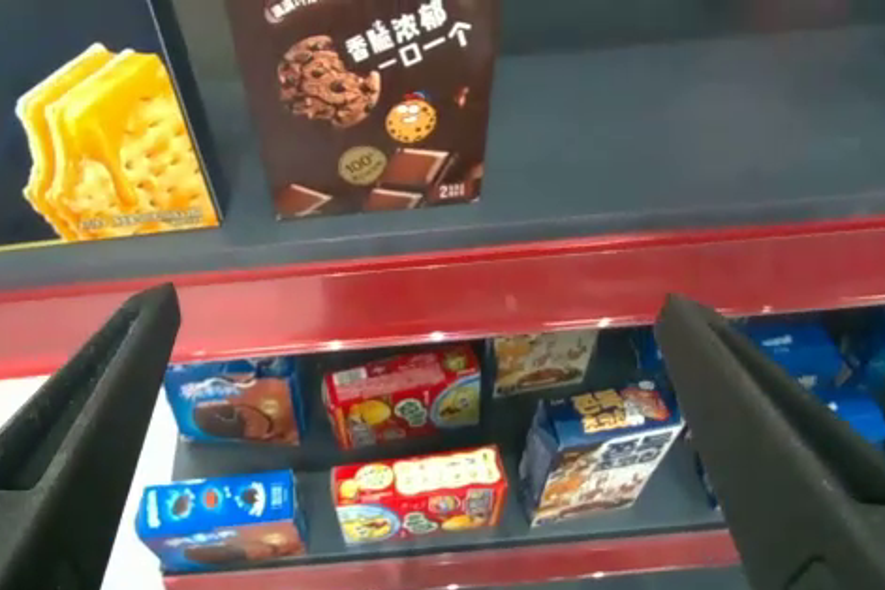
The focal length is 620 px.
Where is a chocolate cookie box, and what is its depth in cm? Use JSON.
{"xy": [220, 523], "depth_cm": 49.6}
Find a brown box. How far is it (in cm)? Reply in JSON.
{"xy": [365, 68], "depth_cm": 21.6}
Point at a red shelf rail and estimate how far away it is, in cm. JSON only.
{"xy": [859, 262], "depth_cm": 26.0}
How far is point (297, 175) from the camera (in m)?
0.249
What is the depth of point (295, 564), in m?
0.537
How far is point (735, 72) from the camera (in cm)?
31.7
